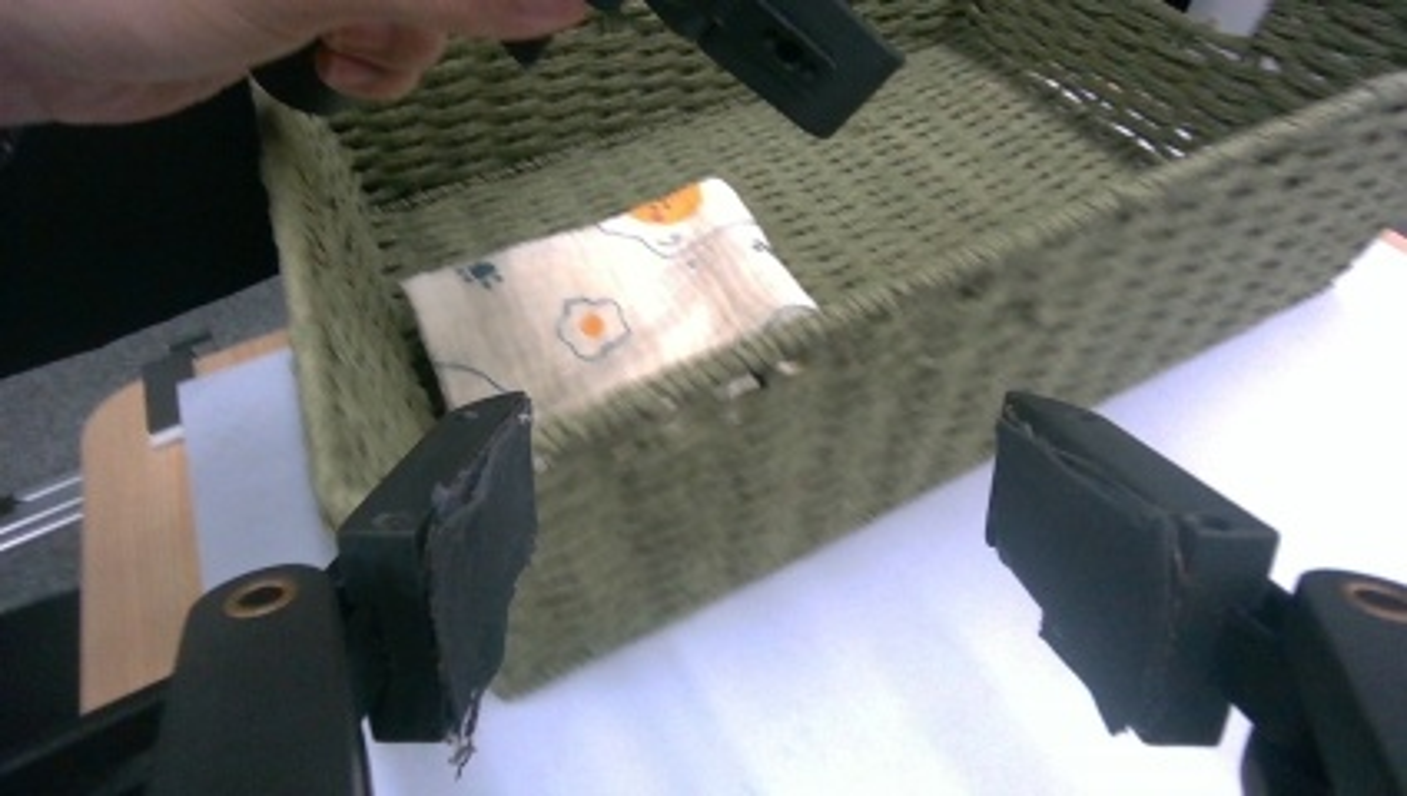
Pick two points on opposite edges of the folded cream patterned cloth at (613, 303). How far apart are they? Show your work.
True span ≈ 13.5 cm
Edge pixels: (436, 370), (769, 245)
Span in pixels = sqrt((769 - 436)^2 + (370 - 245)^2) = 356 px
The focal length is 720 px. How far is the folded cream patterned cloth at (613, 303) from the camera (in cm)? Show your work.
Distance = focal length * true span / span in pixels = 720 * 13.5 / 356 = 27.3 cm
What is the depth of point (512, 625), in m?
0.18
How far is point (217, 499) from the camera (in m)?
0.27
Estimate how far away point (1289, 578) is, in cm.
23.4
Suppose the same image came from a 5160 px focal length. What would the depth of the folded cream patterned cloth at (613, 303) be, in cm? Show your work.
Distance = focal length * true span / span in pixels = 5160 * 13.5 / 356 = 195.7 cm
